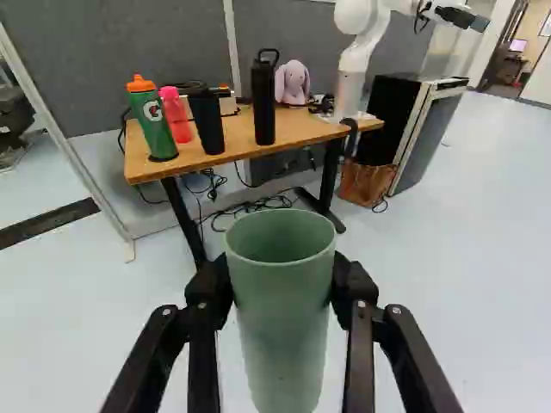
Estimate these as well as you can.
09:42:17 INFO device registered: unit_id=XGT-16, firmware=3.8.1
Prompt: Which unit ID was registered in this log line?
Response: XGT-16

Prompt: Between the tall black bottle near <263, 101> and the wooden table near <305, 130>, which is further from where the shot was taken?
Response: The wooden table.

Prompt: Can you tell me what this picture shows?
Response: A black gripper holds a pale green cup in front of a wooden-topped table with several bottles, a plush bunny and a white robot arm, in a room with a pale floor.

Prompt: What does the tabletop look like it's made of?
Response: The tabletop looks like it is made of wood.

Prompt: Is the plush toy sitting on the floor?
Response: No, the plush toy is sitting on the table.

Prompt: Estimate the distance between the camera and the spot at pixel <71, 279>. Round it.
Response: 106 cm.

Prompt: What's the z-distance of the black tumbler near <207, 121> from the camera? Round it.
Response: 63 cm.

